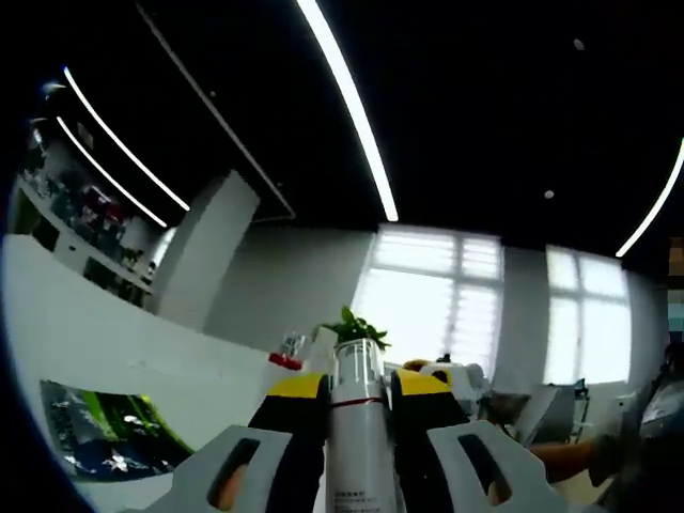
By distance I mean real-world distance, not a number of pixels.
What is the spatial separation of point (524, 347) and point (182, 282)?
3.821 m

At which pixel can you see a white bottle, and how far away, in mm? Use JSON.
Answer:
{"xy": [356, 450], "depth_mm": 70}

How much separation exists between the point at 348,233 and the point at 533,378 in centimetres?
298.6

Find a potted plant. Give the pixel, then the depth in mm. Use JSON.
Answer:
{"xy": [348, 324], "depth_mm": 1048}

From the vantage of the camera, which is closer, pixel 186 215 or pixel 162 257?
pixel 162 257

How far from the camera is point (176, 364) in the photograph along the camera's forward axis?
33.2 centimetres

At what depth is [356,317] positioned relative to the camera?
1113 mm

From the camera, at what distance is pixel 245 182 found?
9.000 ft

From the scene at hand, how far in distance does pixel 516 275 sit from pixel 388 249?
1673 millimetres

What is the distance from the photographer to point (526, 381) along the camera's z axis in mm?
1608

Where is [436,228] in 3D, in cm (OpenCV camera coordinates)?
(110.2, -55.6, 282.5)

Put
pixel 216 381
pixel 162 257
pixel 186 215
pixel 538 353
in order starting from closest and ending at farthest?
pixel 216 381, pixel 538 353, pixel 162 257, pixel 186 215

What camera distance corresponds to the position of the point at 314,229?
134.52 inches

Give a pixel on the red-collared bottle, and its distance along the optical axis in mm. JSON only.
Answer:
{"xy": [286, 366], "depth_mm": 251}

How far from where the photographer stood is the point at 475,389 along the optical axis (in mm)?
212

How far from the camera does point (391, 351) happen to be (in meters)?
2.310

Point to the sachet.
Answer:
(102, 438)

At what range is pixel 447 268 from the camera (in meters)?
2.529

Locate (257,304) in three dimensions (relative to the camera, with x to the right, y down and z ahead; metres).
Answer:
(-1.406, 0.494, 3.083)

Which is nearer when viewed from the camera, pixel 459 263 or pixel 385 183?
pixel 385 183

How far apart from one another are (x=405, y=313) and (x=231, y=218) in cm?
248.9
